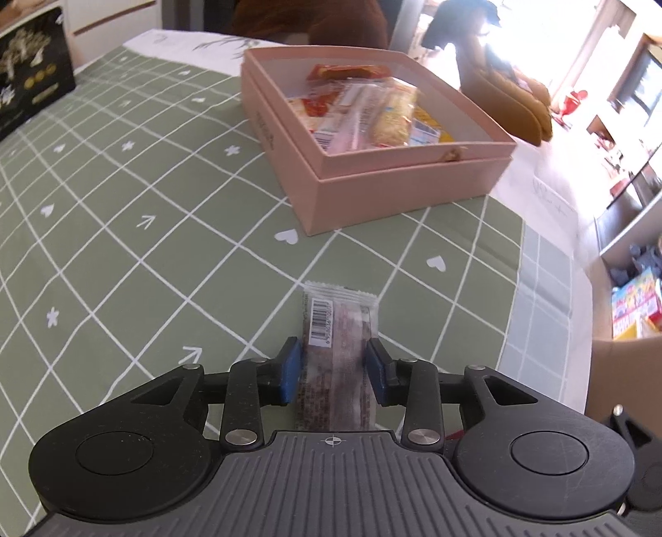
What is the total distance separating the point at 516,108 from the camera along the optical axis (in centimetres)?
130.4

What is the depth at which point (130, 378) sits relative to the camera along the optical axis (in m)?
0.142

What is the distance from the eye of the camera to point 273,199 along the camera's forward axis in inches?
8.95

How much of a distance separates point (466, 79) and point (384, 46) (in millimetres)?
1048

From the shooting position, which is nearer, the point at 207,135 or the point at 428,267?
the point at 428,267

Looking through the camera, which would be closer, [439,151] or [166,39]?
[439,151]

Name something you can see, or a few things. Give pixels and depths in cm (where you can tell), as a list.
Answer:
- clear wrapper [337,326]
- pink box [414,165]: 19.6 cm
- dark printed box [29,79]

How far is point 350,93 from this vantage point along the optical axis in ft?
0.771

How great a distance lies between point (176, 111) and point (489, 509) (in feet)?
1.234

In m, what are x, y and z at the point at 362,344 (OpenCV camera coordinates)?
(0.015, 0.036, 0.153)

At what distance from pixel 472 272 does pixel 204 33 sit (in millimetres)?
600

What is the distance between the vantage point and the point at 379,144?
0.219m

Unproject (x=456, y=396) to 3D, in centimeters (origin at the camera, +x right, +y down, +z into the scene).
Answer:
(4.0, 3.9, 8.7)

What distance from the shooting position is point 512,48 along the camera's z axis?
2605 mm

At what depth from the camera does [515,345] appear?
199mm

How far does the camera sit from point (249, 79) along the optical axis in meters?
0.238

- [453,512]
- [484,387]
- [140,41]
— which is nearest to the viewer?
[453,512]

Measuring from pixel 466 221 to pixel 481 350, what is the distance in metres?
0.119
